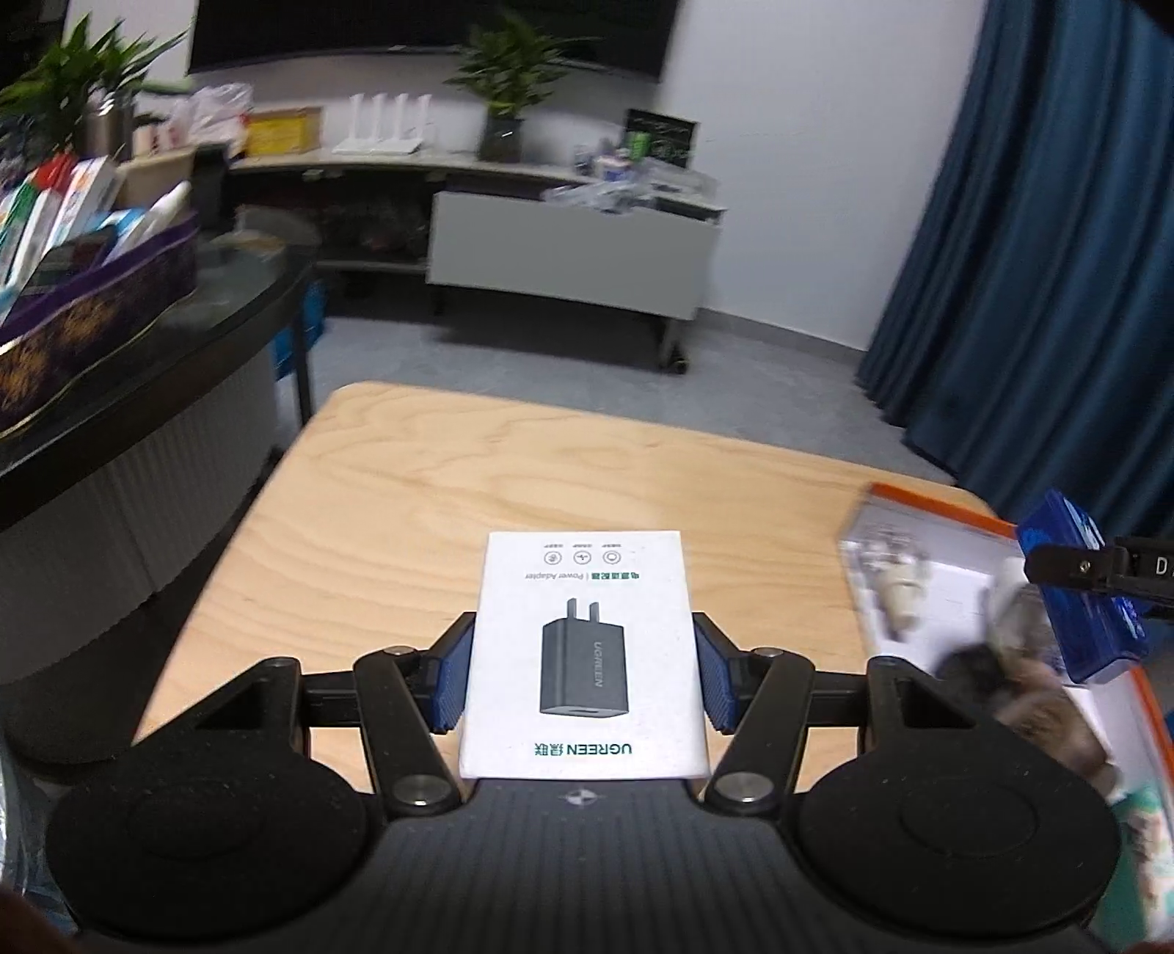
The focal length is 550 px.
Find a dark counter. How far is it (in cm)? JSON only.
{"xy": [147, 382], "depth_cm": 23.8}
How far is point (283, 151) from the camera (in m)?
1.028
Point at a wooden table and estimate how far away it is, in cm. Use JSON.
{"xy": [412, 500], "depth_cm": 30.0}
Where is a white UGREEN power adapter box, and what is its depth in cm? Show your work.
Position in the image: (584, 654)
Opposite edges: (472, 656), (696, 655)
Apparent size = √((696 − 472)² + (656 − 655)²) = 224 px
Actual size ≈ 5.5 cm
Depth = focal length × actual size / apparent size = 550 × 5.5 / 224 = 13.5 cm
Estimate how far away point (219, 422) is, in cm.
38.1
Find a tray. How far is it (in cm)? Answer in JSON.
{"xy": [947, 514], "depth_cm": 31.9}
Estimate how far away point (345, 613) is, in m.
0.233
